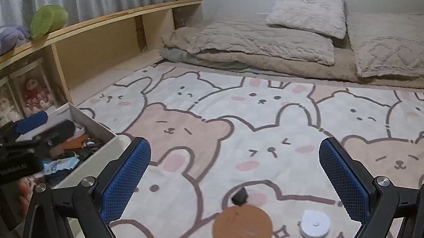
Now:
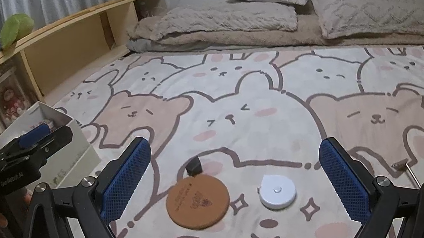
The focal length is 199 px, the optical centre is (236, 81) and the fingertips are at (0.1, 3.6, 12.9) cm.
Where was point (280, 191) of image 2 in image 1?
[318, 225]
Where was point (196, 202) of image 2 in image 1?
[242, 230]
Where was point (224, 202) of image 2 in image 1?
[268, 232]
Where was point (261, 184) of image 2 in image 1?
[302, 218]
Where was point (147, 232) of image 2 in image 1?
out of view
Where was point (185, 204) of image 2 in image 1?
[231, 231]
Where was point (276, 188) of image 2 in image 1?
[315, 222]
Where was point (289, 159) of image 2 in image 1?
[325, 196]
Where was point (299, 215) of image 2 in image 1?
out of view
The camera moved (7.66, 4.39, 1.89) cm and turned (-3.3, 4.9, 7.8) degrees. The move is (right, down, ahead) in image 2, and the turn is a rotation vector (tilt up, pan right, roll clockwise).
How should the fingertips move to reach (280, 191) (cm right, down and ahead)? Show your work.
In image 1: (318, 225)
Lens distortion: too large to triangulate
Depth by eye ~ 23.8 cm
Right of the camera ~ 6.0 cm
Down from the camera ~ 15.0 cm
Offset = (right, down, depth) - fingertips = (6.0, 15.0, 23.8) - (0.1, 3.6, 12.9) = (5.9, 11.4, 10.9) cm
Between the fingers? no
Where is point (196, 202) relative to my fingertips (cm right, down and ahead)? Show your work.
In image 1: (242, 230)
Lens distortion: too large to triangulate
Depth by eye ~ 24.4 cm
Right of the camera ~ -5.7 cm
Down from the camera ~ 17.4 cm
Offset = (right, down, depth) - fingertips = (-5.7, 17.4, 24.4) - (0.1, 3.6, 12.9) = (-5.8, 13.8, 11.5) cm
Between the fingers? no
